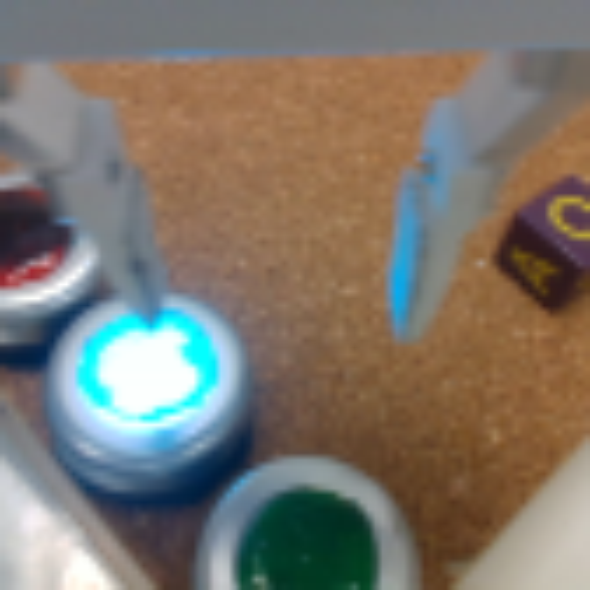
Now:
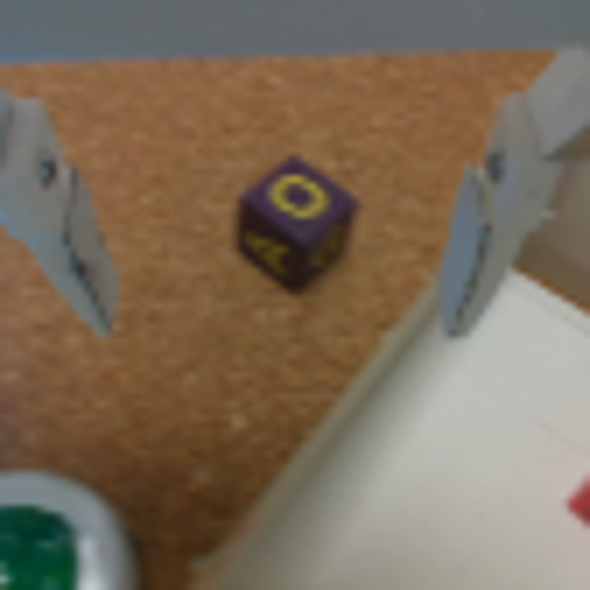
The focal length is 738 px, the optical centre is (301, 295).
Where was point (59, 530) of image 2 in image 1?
[357, 516]
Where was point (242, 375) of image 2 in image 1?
[497, 389]
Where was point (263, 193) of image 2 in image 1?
[542, 213]
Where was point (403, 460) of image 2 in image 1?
out of view
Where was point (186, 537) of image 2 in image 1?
[444, 539]
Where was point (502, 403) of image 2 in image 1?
out of view
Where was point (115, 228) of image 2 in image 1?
[376, 229]
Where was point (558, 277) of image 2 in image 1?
out of view
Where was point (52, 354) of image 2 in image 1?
[319, 344]
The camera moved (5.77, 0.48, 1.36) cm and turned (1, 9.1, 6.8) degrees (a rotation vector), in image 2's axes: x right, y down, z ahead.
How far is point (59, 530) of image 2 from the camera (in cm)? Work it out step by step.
Same point in image 1: (357, 516)
Lens distortion: small
Without the rotation = (357, 516) rotated by (-1, -9.1, -6.8) degrees = (266, 528)
Disparity in x = 266 - 59 = 207 px
Pixels from centre = 266 - 301 = -35 px
Depth = (focal length × move right - pixels from centre × move ahead) / disparity = (738 × 5.77 - (-35) × 1.36) / 207 = (4258.26 - (-47.6)) / 207 = 4305.86 / 207 = 20.8 cm
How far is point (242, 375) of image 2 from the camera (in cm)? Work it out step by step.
Same point in image 1: (497, 389)
Lens distortion: small
Without the rotation = (497, 389) rotated by (-1, -9.1, -6.8) degrees = (386, 383)
Disparity in x = 386 - 242 = 144 px
Pixels from centre = 386 - 301 = 85 px
Depth = (focal length × move right - pixels from centre × move ahead) / disparity = (738 × 5.77 - 85 × 1.36) / 144 = (4258.26 - 115.6) / 144 = 4142.66 / 144 = 28.8 cm
